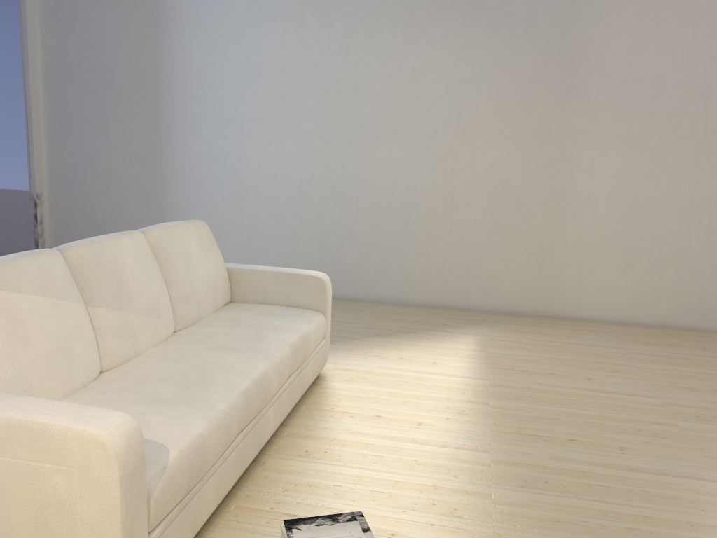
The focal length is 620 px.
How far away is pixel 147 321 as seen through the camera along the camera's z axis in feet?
8.64

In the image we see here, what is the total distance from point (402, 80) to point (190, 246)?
255 centimetres

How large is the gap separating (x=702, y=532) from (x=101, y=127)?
17.3ft

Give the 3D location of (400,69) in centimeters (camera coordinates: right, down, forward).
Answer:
(33, -158, 491)

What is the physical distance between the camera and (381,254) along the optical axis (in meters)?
5.20

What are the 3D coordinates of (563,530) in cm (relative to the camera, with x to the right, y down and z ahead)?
(70, 90, 213)

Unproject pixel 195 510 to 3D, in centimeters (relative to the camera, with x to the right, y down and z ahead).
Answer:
(-51, 75, 193)

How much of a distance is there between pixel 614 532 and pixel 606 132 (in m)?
3.36

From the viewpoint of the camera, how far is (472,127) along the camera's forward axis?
4882 millimetres

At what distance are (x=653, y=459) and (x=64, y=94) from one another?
5.37 meters

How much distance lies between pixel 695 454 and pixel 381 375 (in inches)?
62.7

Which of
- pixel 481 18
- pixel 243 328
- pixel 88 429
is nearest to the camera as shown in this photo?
pixel 88 429

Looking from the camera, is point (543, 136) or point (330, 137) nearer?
point (543, 136)

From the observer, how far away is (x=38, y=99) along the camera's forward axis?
5.54m

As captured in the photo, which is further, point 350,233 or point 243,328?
point 350,233

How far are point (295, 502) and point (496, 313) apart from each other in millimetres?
3174

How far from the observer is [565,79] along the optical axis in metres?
4.69

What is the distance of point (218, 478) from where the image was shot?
2098 mm

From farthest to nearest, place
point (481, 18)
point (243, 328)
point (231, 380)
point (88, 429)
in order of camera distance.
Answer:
point (481, 18)
point (243, 328)
point (231, 380)
point (88, 429)

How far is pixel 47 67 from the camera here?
5.50 metres

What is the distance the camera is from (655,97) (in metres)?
4.59

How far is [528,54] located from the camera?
471cm

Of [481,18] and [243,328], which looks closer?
[243,328]
